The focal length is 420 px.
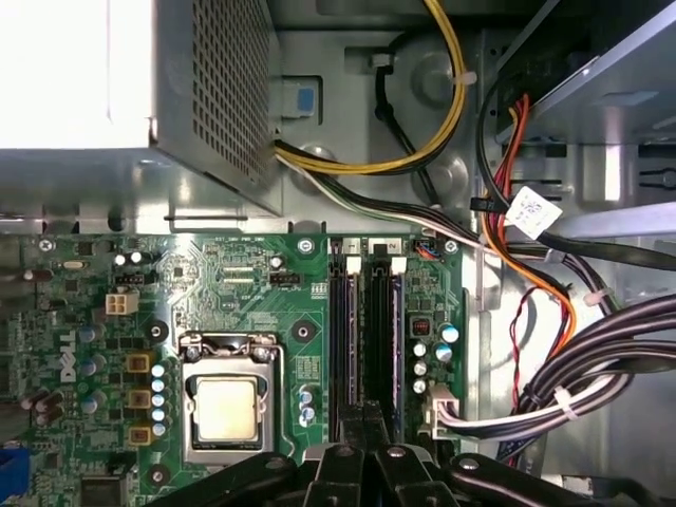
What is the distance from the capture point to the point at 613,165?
0.214 m

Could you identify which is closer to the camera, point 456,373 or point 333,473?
point 333,473

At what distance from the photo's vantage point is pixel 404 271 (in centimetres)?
18.9

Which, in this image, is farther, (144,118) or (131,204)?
(131,204)

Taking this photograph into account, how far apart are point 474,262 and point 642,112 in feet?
0.308

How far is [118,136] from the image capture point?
0.070 metres

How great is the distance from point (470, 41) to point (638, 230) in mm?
133

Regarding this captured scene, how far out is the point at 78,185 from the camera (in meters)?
0.112

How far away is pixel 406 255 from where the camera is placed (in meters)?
0.209

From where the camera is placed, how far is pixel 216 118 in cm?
10.6

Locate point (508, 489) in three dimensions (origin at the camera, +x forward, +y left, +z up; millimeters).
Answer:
(90, -38, -50)

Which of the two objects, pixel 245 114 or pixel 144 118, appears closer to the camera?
pixel 144 118

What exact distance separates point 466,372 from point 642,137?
0.472 ft

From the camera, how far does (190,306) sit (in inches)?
8.34

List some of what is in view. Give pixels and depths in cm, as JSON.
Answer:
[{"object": "green motherboard", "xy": [244, 307], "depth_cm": 21.1}, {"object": "processor socket", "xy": [226, 407], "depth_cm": 20.6}]

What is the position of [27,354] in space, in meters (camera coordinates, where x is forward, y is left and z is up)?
(0.213, 0.158, -0.050)

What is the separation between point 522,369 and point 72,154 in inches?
8.88

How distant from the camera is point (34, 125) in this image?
0.070 m
